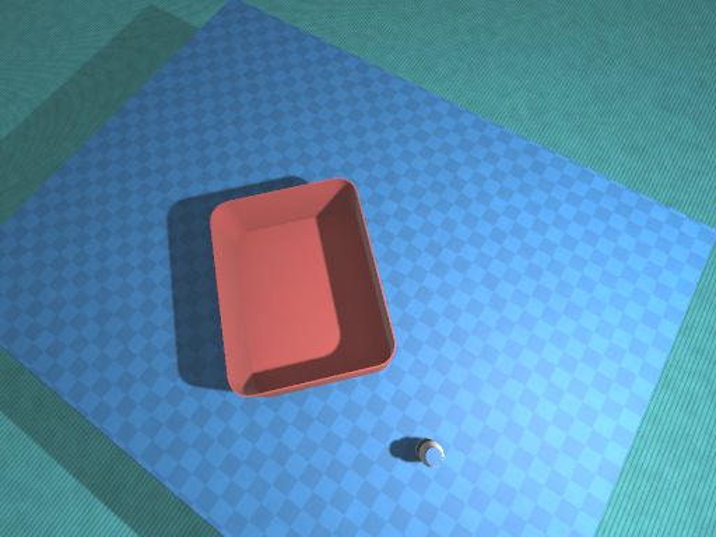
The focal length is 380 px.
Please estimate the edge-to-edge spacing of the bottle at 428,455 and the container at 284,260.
0.152 meters.
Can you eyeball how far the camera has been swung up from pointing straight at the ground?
19 degrees.
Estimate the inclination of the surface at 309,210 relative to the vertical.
1 degree.
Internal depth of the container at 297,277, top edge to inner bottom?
0.145 meters.
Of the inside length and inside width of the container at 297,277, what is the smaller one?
0.295 meters.
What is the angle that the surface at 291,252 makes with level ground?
0 degrees.
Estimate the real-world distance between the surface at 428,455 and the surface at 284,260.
0.501 meters.
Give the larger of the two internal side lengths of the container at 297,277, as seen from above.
0.380 meters.
